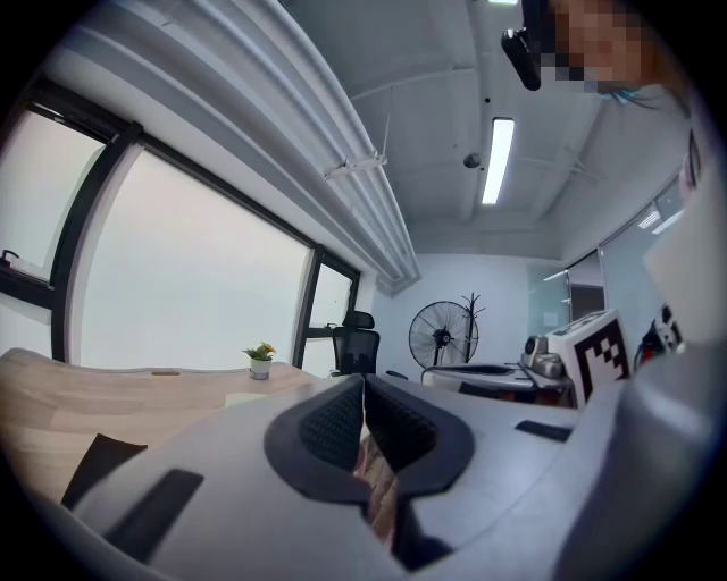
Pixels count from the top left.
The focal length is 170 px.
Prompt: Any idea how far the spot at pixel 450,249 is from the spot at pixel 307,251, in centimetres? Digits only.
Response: 268

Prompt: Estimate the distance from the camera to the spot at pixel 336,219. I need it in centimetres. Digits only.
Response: 152

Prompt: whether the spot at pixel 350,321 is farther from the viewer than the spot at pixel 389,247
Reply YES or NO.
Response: NO

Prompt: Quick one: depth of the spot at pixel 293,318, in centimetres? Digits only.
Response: 158

